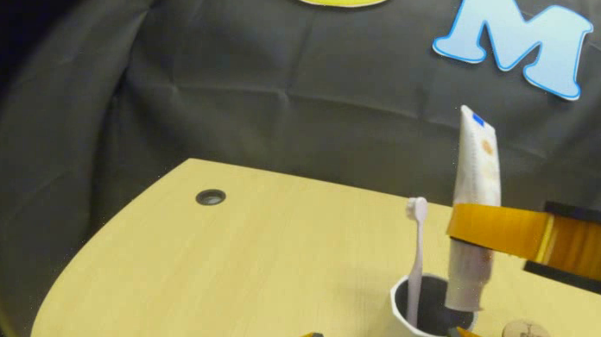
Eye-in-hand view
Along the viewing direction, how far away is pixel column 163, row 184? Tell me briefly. Pixel column 163, row 184 is at a depth of 22.4 in.
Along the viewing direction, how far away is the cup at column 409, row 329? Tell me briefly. The cup at column 409, row 329 is at a depth of 7.0 in.
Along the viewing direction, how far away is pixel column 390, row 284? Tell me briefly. Pixel column 390, row 284 is at a depth of 13.5 in.
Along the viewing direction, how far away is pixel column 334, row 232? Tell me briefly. Pixel column 334, row 232 is at a depth of 17.9 in.
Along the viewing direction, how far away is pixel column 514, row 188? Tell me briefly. Pixel column 514, row 188 is at a depth of 22.7 in.
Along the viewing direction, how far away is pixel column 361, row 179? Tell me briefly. Pixel column 361, row 179 is at a depth of 28.0 in.
